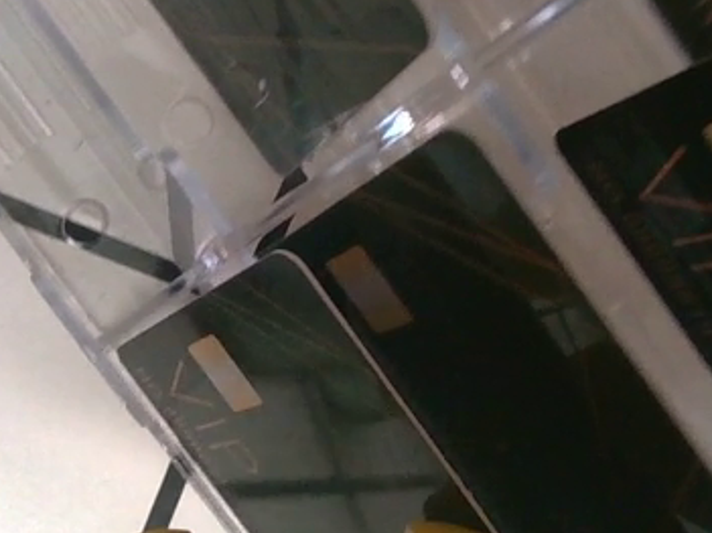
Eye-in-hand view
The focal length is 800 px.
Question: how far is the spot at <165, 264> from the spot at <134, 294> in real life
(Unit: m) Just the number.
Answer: 0.007

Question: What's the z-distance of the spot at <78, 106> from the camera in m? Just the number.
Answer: 0.134

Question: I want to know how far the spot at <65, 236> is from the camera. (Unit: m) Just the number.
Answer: 0.135

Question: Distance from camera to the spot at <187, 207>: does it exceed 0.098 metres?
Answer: yes

